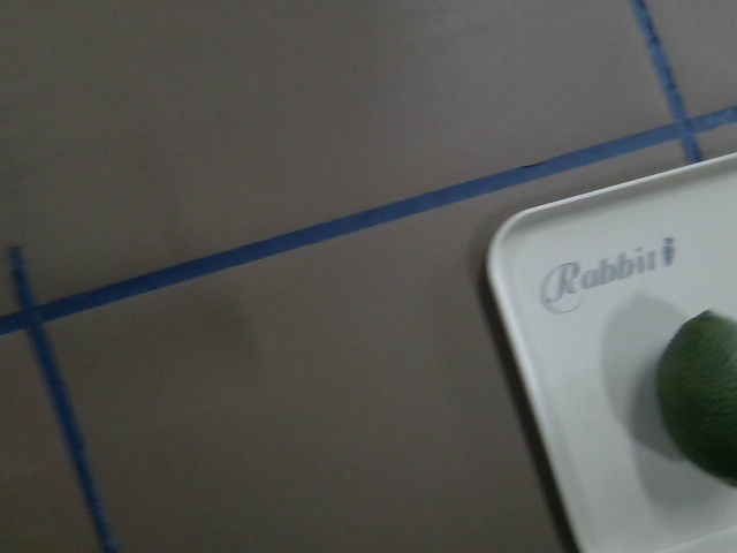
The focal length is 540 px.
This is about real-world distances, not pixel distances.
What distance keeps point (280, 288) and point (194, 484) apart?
12.1 centimetres

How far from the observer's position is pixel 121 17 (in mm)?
311

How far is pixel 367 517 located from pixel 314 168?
0.672 feet

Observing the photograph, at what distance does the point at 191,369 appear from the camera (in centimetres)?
30.6

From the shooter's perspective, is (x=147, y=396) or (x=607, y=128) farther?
(x=607, y=128)

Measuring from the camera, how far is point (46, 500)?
0.980 ft

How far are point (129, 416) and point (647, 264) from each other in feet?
1.036

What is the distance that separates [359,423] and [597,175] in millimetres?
205

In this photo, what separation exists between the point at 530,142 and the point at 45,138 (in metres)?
0.283

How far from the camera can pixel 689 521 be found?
1.040 feet

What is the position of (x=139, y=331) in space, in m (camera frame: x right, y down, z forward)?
(-0.131, 0.029, 0.305)

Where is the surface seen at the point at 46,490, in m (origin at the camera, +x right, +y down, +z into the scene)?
(-0.181, 0.118, 0.299)

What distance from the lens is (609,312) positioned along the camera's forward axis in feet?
1.046

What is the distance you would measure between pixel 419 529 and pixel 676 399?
0.159 meters

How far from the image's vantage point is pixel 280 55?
1.037ft

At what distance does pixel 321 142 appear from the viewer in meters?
0.315

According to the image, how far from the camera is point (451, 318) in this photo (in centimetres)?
31.5

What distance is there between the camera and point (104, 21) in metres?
0.310

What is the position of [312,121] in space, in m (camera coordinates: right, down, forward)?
(-0.033, -0.093, 0.316)
